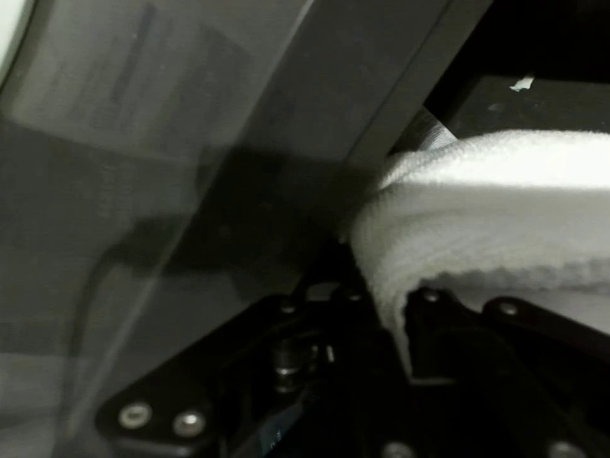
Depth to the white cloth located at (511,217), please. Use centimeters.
14.6cm.

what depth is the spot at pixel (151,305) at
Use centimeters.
11.6cm.

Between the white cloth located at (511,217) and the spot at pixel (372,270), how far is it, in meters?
0.045m.

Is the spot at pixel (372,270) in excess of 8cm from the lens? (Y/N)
Y.

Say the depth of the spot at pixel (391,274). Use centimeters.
14.7cm.

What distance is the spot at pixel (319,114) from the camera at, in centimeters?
11.1cm.

